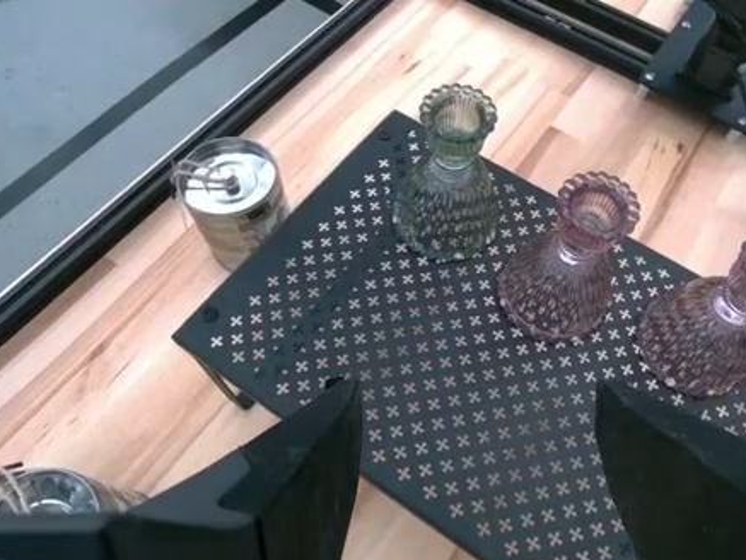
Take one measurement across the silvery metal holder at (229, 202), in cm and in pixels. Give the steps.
Real size ≈ 7.4 cm
Opposite edges: (194, 221), (279, 170)
Size in pixels = √((279 − 194)² + (221 − 170)²) = 99 px
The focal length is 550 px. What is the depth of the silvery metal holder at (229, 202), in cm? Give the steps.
Depth = focal length × real size ÷ size in pixels = 550 × 7.4 ÷ 99 = 41.1 cm
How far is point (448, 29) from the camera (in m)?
0.640
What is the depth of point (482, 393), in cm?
30.7
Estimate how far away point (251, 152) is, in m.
0.435
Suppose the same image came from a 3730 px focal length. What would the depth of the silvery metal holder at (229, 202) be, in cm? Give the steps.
Depth = focal length × real size ÷ size in pixels = 3730 × 7.4 ÷ 99 = 278.8 cm
